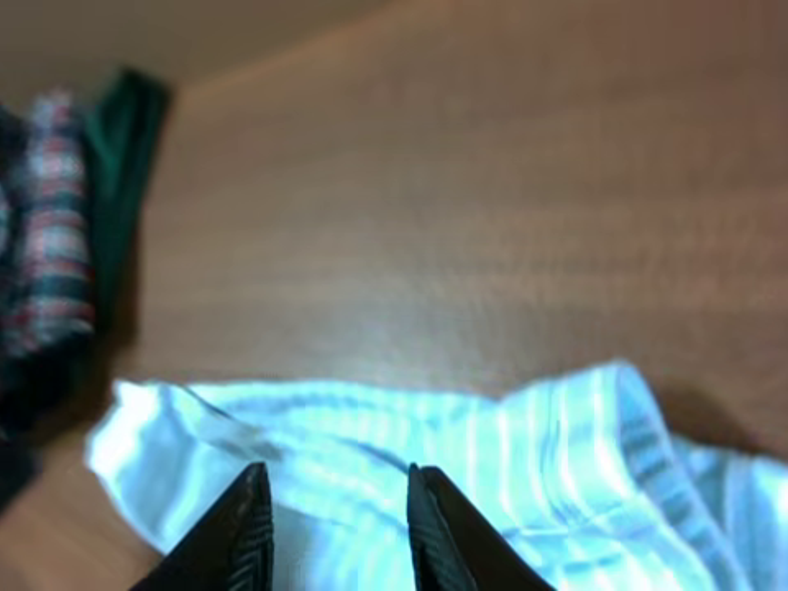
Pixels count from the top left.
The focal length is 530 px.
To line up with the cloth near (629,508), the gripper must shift right.
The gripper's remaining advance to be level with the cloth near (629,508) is 4 centimetres.
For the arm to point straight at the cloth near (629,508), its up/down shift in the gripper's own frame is 5 centimetres down.
